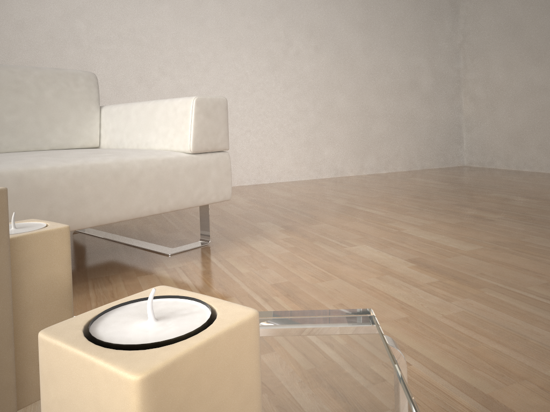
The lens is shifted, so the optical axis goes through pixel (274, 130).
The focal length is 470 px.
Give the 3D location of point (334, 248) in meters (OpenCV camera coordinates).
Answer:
(0.22, 0.44, 1.74)

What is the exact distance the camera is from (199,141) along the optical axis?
5.41ft

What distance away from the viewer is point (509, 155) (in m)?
4.09

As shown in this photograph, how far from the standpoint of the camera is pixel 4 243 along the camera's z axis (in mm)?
303

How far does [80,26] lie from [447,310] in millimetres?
2919

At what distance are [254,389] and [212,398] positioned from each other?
3cm

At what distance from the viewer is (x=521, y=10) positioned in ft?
12.9

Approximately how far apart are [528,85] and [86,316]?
170 inches

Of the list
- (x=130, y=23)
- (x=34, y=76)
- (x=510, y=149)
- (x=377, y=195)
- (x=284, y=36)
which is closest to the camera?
(x=34, y=76)

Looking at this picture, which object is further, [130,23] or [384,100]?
[384,100]

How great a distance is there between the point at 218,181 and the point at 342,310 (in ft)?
3.96

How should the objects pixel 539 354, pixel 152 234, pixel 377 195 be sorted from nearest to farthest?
pixel 539 354 < pixel 152 234 < pixel 377 195

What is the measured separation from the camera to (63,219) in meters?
1.29

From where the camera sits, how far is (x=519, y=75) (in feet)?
13.1

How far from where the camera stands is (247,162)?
3.67m

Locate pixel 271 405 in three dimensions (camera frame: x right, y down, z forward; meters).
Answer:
(0.00, 0.21, 0.36)

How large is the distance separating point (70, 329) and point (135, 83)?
10.8 ft

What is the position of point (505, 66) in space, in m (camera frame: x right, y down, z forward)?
(2.01, -0.56, 4.11)

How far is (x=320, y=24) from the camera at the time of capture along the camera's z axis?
3934 mm

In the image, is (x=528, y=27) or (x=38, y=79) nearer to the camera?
(x=38, y=79)

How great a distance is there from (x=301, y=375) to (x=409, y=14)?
427cm

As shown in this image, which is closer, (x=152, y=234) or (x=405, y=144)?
(x=152, y=234)

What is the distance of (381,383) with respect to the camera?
0.39 metres
